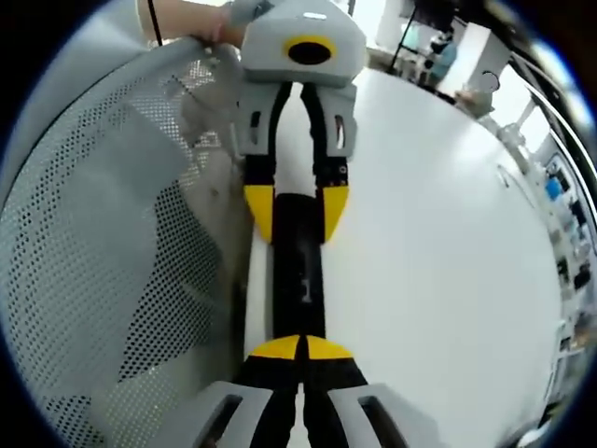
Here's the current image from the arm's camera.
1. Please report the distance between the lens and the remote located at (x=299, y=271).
14.1cm
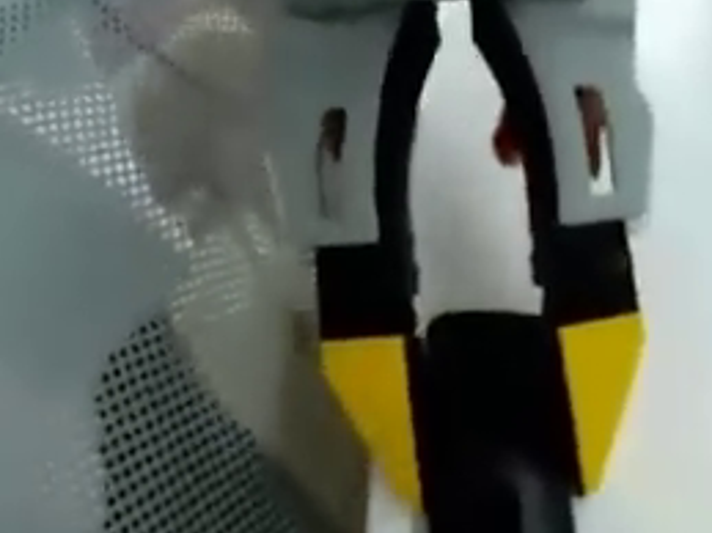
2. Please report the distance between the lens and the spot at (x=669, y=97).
24.5cm
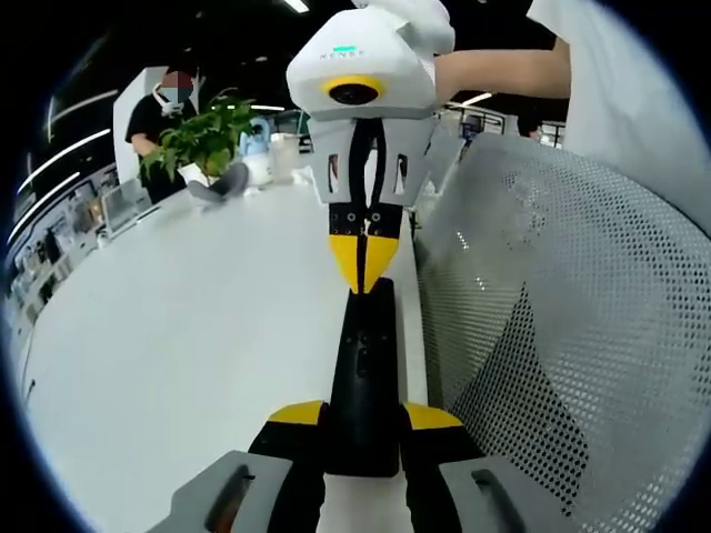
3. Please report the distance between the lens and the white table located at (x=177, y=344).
15.2cm
